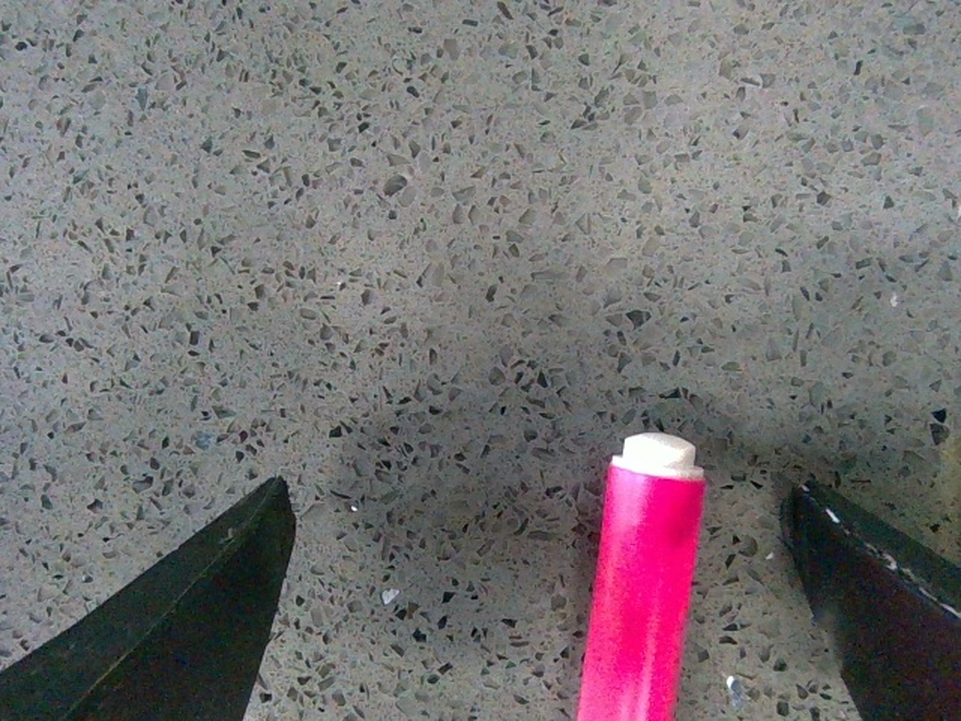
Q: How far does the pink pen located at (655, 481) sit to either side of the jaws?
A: 1.8 centimetres right
